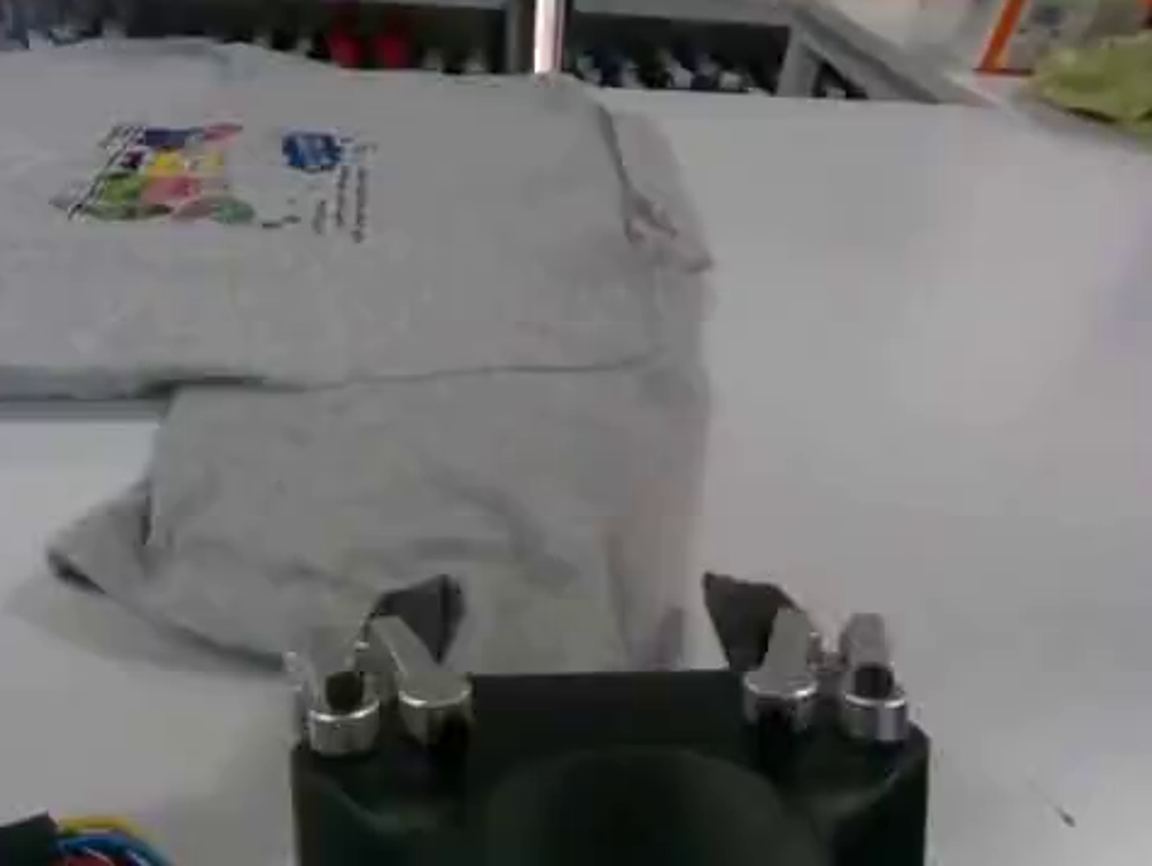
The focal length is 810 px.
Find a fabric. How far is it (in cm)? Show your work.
Location: (501, 482)
Opposite edges: (127, 493), (695, 467)
Apparent span = √((695 - 127)² + (493 - 467)²) = 569 px
Actual span ≈ 18.7 cm
Depth = focal length · actual span / apparent span = 810 · 18.7 / 569 = 26.6 cm
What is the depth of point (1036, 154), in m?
0.60
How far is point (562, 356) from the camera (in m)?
0.33
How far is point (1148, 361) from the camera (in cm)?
37.7
